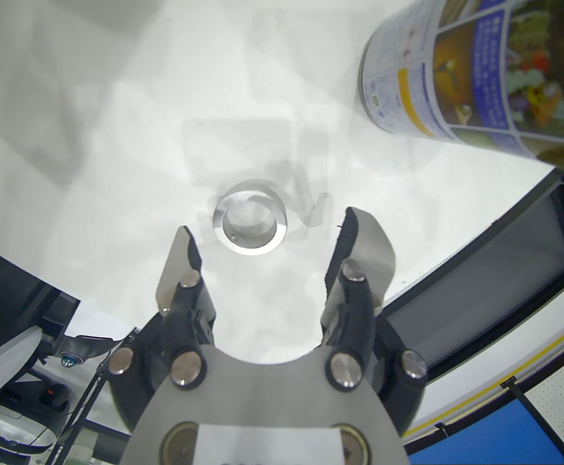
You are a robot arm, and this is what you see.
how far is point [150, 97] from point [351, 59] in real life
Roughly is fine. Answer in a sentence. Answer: It's about 11cm.
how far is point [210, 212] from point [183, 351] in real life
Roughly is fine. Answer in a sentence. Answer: It's about 10cm.
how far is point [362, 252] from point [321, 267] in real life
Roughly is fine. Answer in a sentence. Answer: It's about 9cm.
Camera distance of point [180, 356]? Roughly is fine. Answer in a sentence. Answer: It's roughly 6cm from the lens.
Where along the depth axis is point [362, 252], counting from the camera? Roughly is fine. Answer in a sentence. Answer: It's 9cm away.
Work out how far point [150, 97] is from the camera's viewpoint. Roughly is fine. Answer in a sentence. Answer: I'd estimate 12cm.
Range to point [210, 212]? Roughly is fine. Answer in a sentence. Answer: That's 15cm.
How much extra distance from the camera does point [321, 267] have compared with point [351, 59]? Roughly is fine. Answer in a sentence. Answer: The gap is 7cm.
